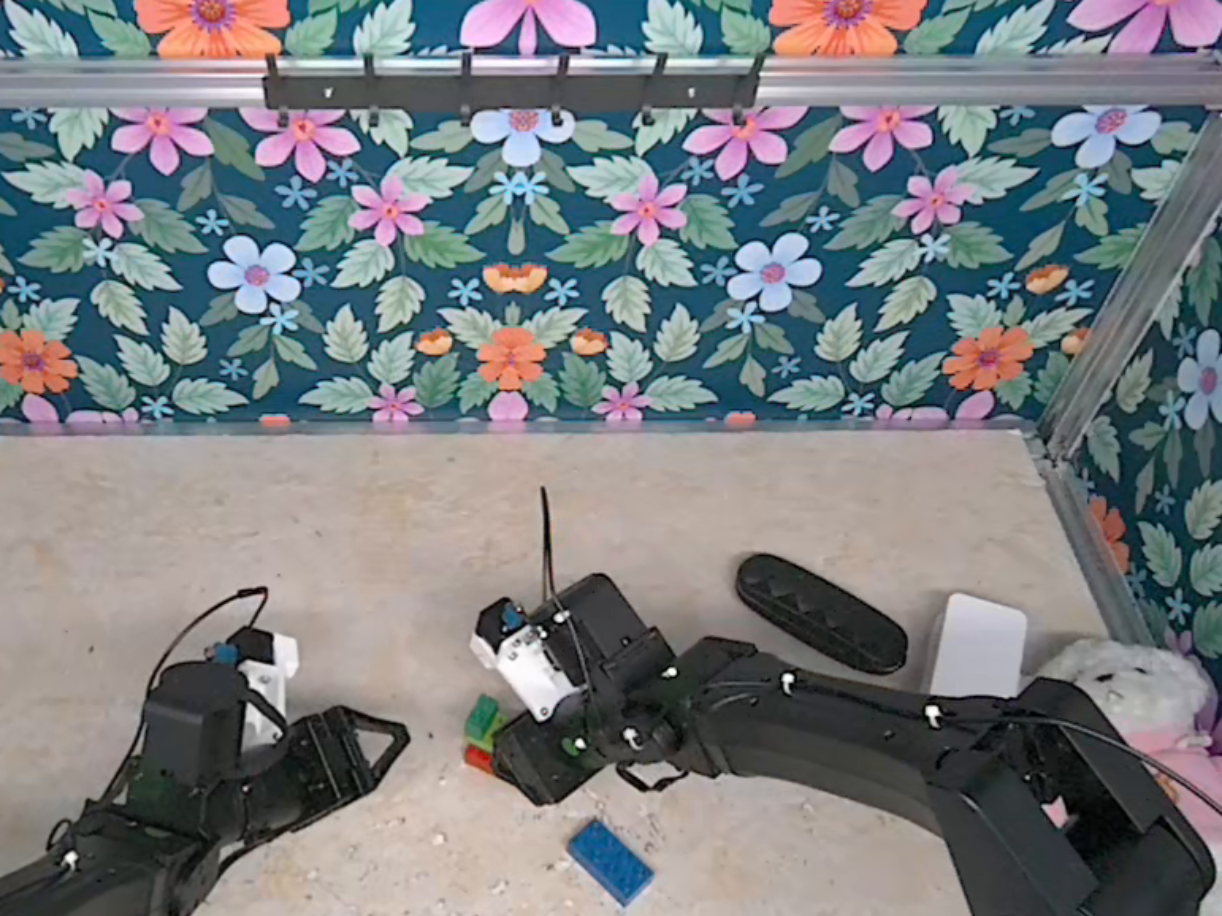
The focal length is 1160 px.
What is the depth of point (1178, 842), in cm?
52.6
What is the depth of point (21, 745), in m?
0.992
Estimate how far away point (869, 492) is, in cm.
118.8
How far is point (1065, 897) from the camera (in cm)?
50.0
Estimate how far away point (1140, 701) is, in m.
0.900
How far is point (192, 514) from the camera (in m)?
1.152
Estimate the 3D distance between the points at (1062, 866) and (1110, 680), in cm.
47.0
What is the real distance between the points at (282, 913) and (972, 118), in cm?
87.5
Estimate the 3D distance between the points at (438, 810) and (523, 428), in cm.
47.2
